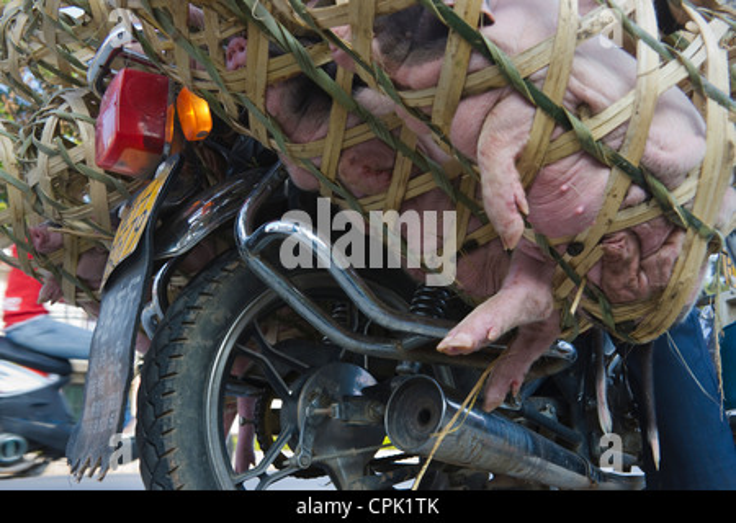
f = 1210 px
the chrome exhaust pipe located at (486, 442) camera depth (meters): 2.00
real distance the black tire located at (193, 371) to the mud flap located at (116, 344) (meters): 0.14
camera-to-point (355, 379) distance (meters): 2.12
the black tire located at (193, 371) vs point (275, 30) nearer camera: point (275, 30)
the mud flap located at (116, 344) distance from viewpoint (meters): 2.01
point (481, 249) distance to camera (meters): 1.91
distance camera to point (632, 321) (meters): 1.83
